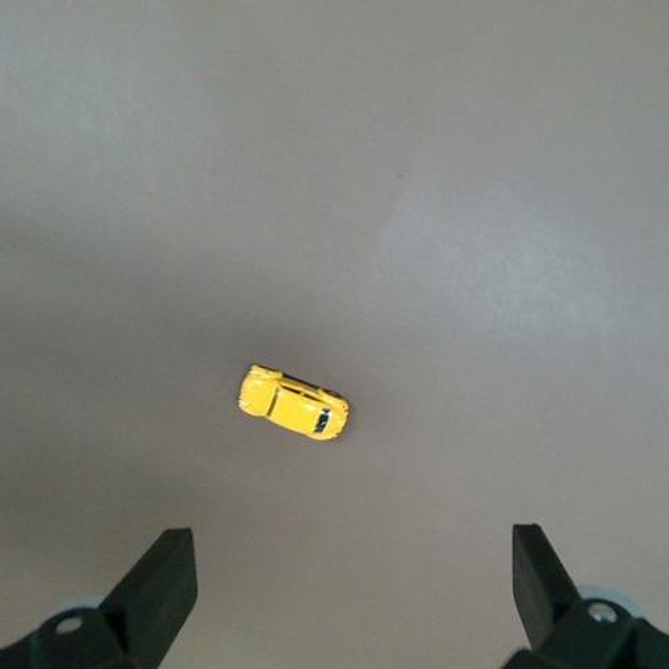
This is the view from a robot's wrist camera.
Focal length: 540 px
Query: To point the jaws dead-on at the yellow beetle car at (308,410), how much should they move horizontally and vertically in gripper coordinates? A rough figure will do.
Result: To center the yellow beetle car at (308,410) on the tool axis, the gripper moves 6 cm to the left and 5 cm down.
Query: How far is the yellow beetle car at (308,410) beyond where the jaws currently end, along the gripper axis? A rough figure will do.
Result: The yellow beetle car at (308,410) lies ahead of the gripper tips, along the gripper axis, by 34 cm.
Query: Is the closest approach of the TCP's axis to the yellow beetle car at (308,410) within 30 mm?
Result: No
